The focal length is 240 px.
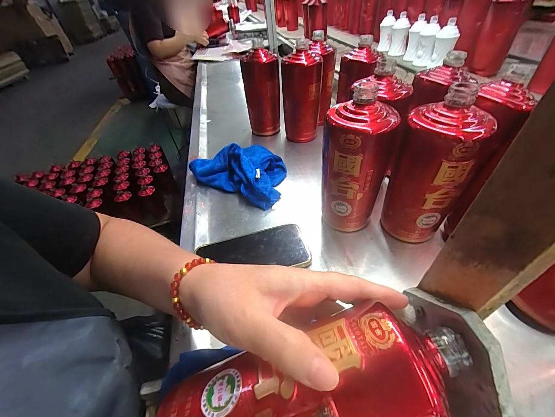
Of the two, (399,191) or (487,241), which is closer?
(487,241)

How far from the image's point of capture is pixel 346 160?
286 millimetres

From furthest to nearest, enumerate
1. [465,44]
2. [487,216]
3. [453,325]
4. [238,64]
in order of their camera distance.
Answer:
[238,64]
[465,44]
[453,325]
[487,216]

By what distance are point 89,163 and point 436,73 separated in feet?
5.28

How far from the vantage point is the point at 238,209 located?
431 millimetres

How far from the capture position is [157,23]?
1091mm

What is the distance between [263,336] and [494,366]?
13.3 cm

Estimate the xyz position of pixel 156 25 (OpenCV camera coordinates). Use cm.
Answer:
(-55.5, -83.4, 111.9)

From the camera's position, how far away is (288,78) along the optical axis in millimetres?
556

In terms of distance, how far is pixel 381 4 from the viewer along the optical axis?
38.22 inches

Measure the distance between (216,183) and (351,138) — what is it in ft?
0.94

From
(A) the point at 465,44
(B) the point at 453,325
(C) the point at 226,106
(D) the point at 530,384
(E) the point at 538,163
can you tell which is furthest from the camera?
(C) the point at 226,106

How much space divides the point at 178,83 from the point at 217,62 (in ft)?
1.23

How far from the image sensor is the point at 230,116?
0.99 meters

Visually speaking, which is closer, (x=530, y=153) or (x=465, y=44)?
(x=530, y=153)

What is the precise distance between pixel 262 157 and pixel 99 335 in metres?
0.37

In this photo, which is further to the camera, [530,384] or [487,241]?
[530,384]

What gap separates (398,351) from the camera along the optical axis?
132mm

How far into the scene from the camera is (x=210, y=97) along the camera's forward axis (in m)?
0.94

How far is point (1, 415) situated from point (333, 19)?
1.86 metres

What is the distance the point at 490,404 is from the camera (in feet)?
0.47

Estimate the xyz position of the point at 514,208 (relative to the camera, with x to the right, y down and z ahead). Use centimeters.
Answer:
(11.7, 0.0, 12.1)

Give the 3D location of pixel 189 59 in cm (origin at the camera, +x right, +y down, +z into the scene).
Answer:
(-48.2, -81.3, 133.7)
